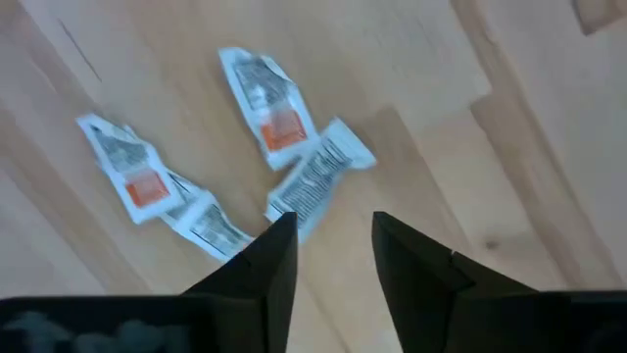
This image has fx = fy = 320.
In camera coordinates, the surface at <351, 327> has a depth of 19.5 centimetres.
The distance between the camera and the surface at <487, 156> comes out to 16.1 centimetres.
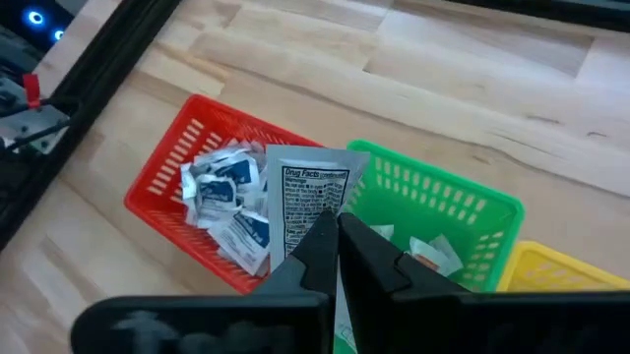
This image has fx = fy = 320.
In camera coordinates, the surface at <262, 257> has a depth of 22.6 centimetres.
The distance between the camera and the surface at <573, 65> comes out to 25.2 centimetres.
